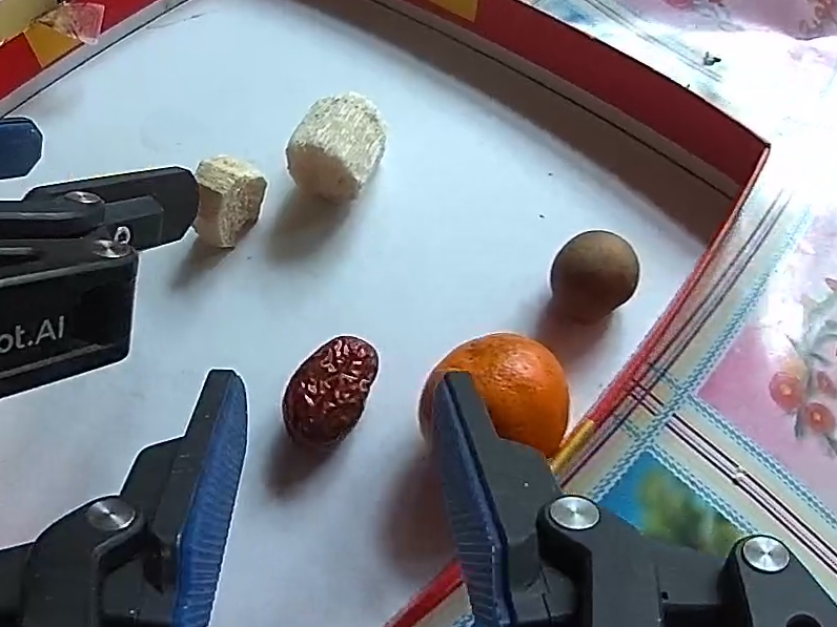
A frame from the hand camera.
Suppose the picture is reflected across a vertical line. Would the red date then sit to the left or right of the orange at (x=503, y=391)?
right
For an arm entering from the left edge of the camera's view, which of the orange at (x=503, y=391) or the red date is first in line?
the red date
